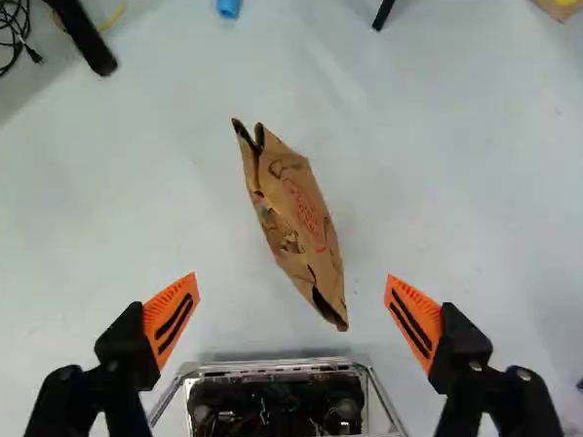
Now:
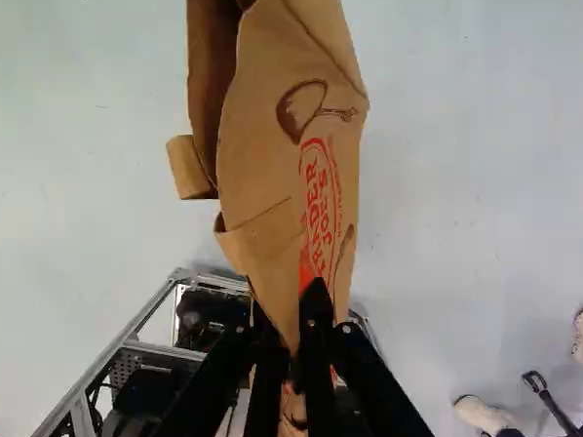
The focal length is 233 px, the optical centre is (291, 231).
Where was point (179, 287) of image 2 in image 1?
[187, 382]
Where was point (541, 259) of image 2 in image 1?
[523, 260]
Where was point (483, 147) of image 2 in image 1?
[413, 184]
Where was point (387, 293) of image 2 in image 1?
[389, 335]
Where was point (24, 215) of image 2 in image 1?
[49, 346]
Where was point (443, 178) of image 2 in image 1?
[392, 218]
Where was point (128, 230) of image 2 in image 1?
hidden
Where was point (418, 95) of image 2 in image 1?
[343, 164]
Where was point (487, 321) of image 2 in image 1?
[505, 337]
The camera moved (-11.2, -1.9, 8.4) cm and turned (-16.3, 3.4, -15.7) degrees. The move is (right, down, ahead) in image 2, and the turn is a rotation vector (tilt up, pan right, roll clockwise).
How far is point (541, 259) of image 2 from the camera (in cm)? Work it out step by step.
Same point in image 1: (523, 260)
Lens distortion: too large to triangulate
Depth by eye ≈ 70.5 cm
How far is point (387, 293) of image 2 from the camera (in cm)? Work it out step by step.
Same point in image 1: (389, 335)
Lens distortion: small
With the camera's turn undone = (389, 335) rotated by (16.3, -3.4, 15.7) degrees = (346, 280)
Parallax in x = 346 - 387 = -41 px
Pixels from centre = 346 - 291 = 55 px
Depth = (focal length · move right - pixels from centre · move ahead) / parallax = (233 · (-11.2) - 55 · 8.4) / (-41) = (-2609.6 - 462) / (-41) = -3071.6 / (-41) = 74.9 cm
